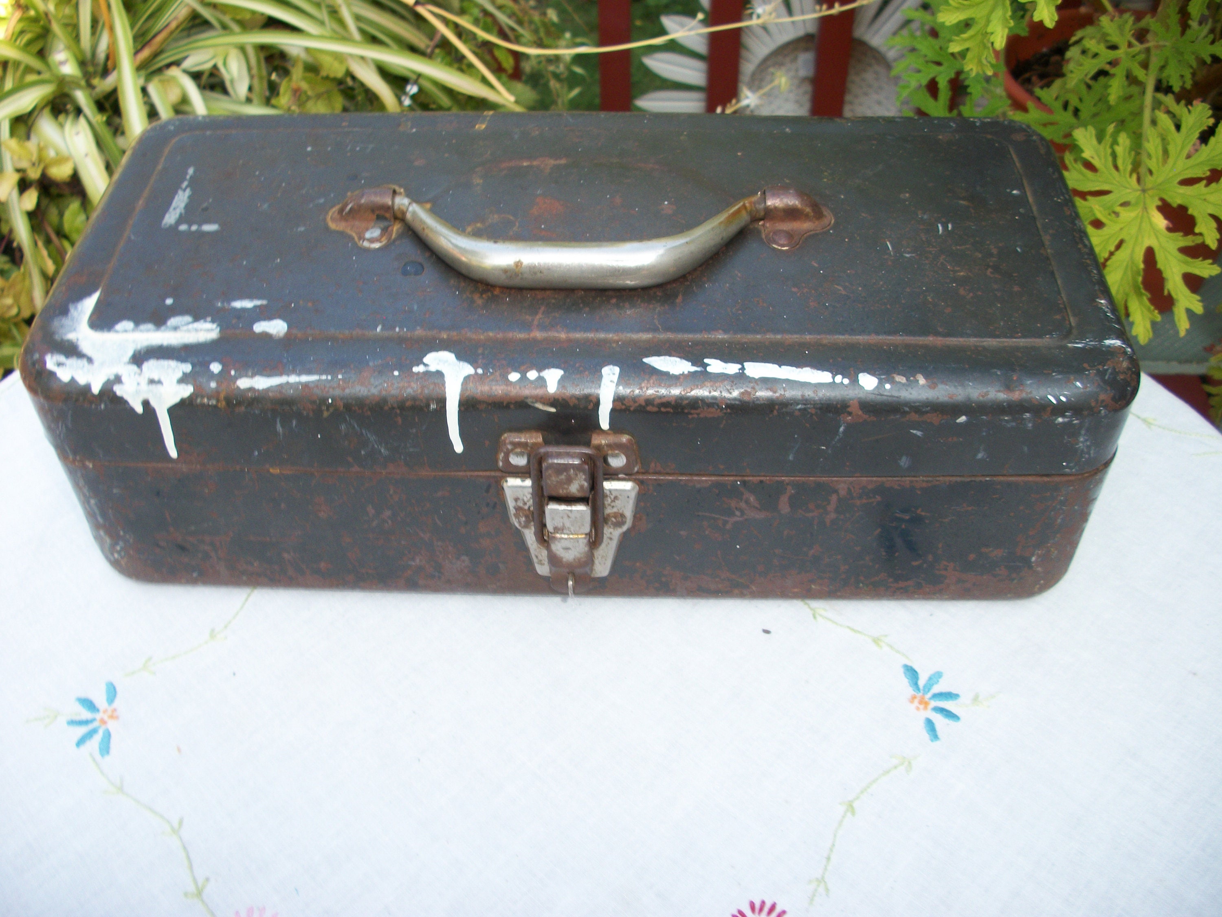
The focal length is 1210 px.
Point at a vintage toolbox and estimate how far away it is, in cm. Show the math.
Position in the image: (585, 361)
Opposite edges: (29, 352), (1133, 361)
Size in the image = √((1133 − 29)² + (361 − 352)²) = 1104 px
Actual size ≈ 37.7 cm
Depth = focal length × actual size ÷ size in the image = 1210 × 37.7 ÷ 1104 = 41.3 cm
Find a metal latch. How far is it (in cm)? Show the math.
Position in the image: (570, 503)
Opposite edges: (561, 445), (583, 591)
Size in the image = √((583 − 561)² + (591 − 445)²) = 148 px
Actual size ≈ 5.0 cm
Depth = focal length × actual size ÷ size in the image = 1210 × 5.0 ÷ 148 = 40.9 cm
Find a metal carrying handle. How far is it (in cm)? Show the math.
Position in the image: (576, 258)
Opposite edges: (334, 229), (829, 225)
Size in the image = √((829 − 334)² + (229 − 225)²) = 495 px
Actual size ≈ 16.6 cm
Depth = focal length × actual size ÷ size in the image = 1210 × 16.6 ÷ 495 = 40.6 cm
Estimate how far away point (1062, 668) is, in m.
0.430
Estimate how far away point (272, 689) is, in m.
0.430
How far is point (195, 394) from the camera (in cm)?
39.3
